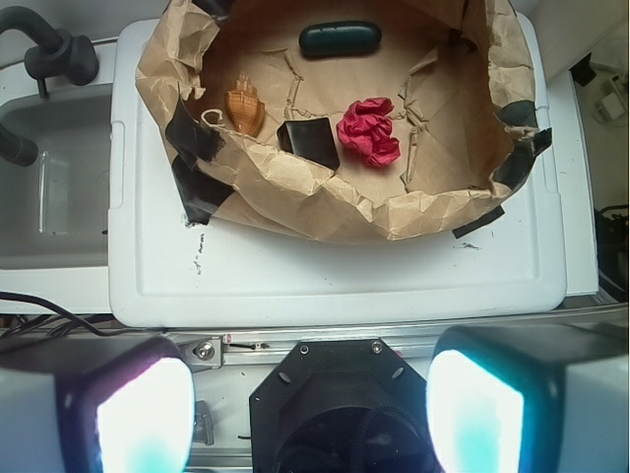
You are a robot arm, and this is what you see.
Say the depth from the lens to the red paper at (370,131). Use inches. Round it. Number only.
10
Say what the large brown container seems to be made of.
Brown paper
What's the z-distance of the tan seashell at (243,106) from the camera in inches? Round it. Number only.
11
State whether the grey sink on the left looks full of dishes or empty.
Empty
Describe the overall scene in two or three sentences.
A brown paper container patched with black tape sits on a white plastic surface, holding a shell, a black block, a crumpled reddish-pink item and a dark green rounded object. A grey sink with a dark faucet is on the left. Parts of the gripper, with two brightly glowing areas, fill the bottom of the view.
